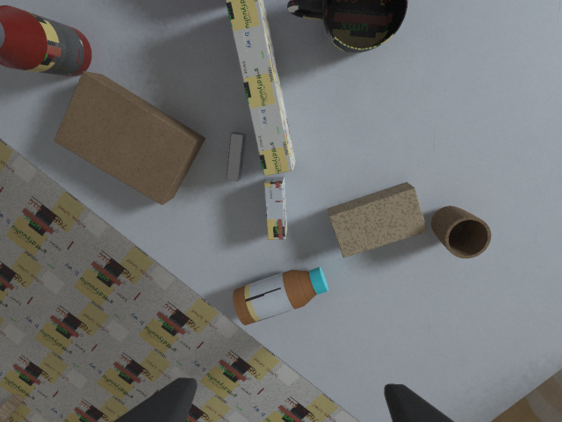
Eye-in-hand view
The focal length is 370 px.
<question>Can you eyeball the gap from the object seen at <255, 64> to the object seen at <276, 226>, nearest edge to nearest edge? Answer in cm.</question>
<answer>Approx. 1.3 cm</answer>
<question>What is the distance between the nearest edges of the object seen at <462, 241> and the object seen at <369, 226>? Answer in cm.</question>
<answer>Approx. 1.2 cm</answer>
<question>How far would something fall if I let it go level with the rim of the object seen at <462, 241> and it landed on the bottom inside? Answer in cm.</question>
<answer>Approx. 5.3 cm</answer>
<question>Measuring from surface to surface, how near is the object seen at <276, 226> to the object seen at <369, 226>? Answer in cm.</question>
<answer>Approx. 4.8 cm</answer>
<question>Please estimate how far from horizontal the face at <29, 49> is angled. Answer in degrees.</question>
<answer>Approx. 62 degrees</answer>
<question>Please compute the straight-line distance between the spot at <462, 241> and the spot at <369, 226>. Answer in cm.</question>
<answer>Approx. 10.8 cm</answer>
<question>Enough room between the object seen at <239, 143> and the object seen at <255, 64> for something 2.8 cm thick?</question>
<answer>No</answer>
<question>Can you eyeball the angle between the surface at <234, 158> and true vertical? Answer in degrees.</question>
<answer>Approx. 90 degrees</answer>
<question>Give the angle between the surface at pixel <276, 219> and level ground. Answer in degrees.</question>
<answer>Approx. 0 degrees</answer>
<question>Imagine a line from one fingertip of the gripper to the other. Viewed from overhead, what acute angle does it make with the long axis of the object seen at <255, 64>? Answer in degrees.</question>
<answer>Approx. 78 degrees</answer>
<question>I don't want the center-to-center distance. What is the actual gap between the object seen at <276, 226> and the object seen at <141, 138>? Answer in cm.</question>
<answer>Approx. 8.3 cm</answer>
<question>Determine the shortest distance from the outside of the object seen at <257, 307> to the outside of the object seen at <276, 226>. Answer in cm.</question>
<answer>Approx. 4.5 cm</answer>
